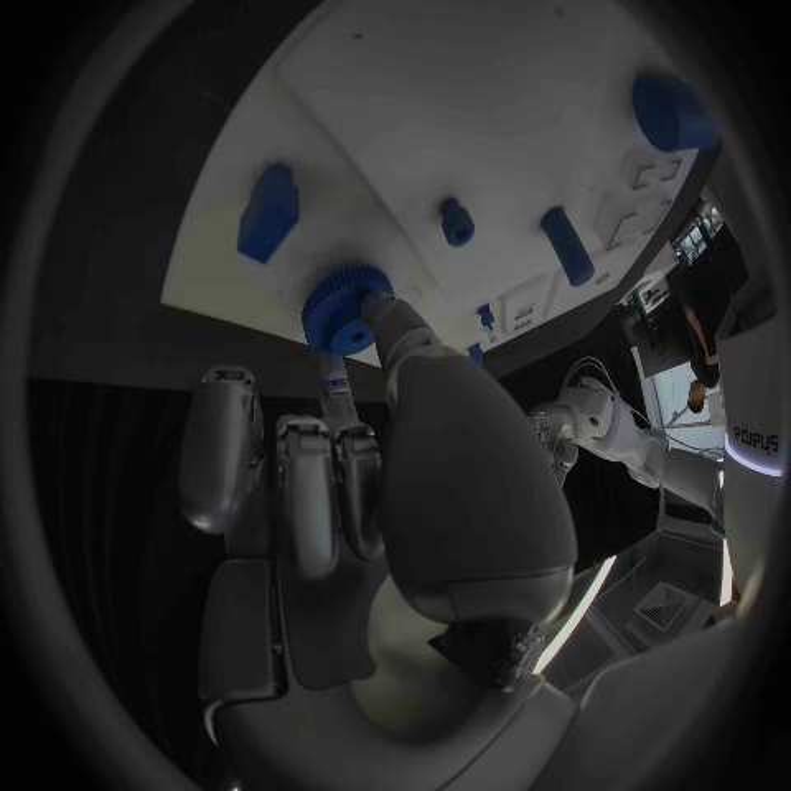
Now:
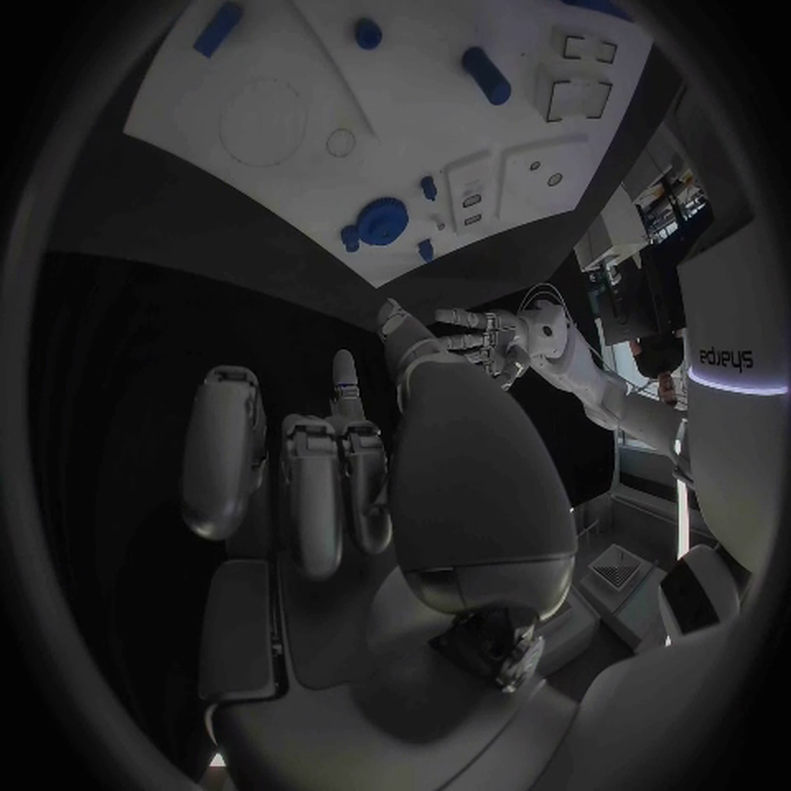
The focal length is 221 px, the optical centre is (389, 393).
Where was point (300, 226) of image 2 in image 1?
[359, 359]
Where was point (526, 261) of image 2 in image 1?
[567, 331]
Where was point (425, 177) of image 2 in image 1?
[483, 305]
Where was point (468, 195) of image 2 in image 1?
[521, 310]
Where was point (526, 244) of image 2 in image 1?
[568, 322]
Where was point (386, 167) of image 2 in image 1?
[447, 307]
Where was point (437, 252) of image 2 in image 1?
[485, 351]
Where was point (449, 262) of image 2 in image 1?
[495, 352]
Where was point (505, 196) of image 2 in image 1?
[554, 302]
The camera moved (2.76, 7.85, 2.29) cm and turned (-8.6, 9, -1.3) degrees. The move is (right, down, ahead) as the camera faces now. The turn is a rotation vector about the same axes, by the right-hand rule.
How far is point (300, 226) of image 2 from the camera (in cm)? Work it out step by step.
Match in image 1: (359, 359)
Lens distortion: too large to triangulate
Depth by eye ≈ 20.2 cm
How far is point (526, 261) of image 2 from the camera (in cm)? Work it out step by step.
Match in image 1: (567, 331)
Lens distortion: too large to triangulate
Depth by eye ≈ 43.2 cm
